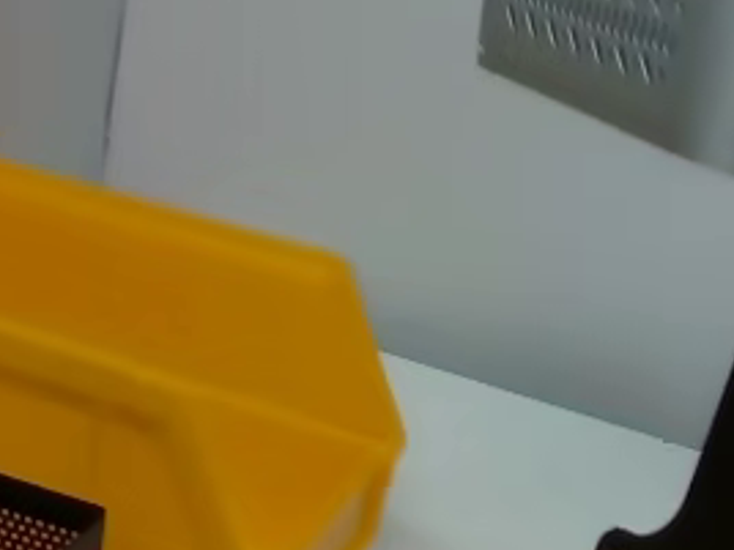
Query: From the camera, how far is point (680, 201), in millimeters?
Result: I'd estimate 812 mm.
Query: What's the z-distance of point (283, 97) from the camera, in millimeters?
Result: The camera is 839 mm from point (283, 97).
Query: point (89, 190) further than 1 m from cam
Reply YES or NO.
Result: NO.
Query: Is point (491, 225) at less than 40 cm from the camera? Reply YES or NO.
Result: NO.
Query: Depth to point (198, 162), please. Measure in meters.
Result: The camera is 0.860 m from point (198, 162).
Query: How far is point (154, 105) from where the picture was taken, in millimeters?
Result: It's roughly 854 mm from the lens.
